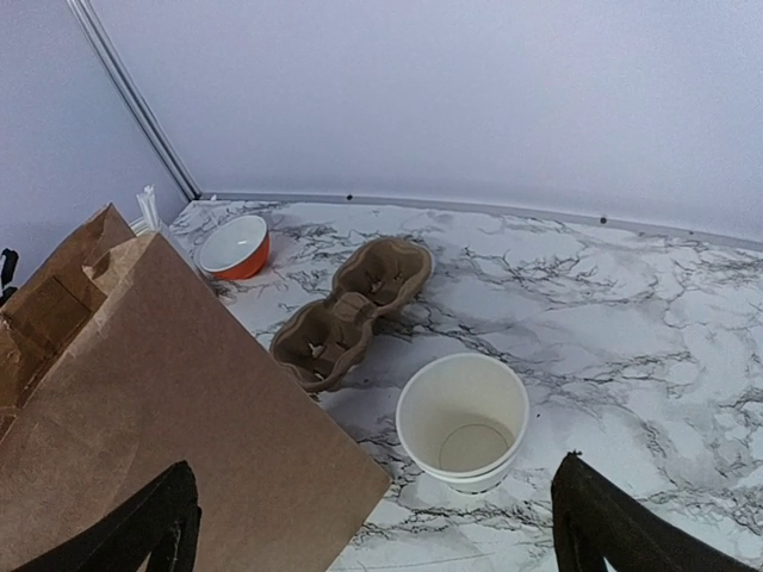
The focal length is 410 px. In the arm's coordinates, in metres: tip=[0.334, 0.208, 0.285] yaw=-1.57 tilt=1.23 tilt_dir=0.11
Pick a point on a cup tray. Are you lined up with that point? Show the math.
Cup tray: pixel (351, 310)
Going straight down, the gripper lands at: (466, 560)
Error right in the image ≈ -0.090 m
Error up in the image ≈ 0.258 m
Image right, in the arm's axes = (cos(yaw), sin(yaw)) = (cos(-1.57), sin(-1.57)) = (0.001, -1.000)
Image up, in the arm's axes = (-sin(yaw), cos(yaw)) = (1.000, 0.001)
Move = error right × image right + error up × image up = -0.090 × (0.001, -1.000) + 0.258 × (1.000, 0.001) = (0.258, 0.090) m
Target = tip + move = (0.334, 0.208) + (0.258, 0.090) = (0.592, 0.298) m
Distance to move = √(0.258² + 0.090²) = 0.273 m
Lined up (within 0.02 m)? 0.273 ≥ 0.02, so no
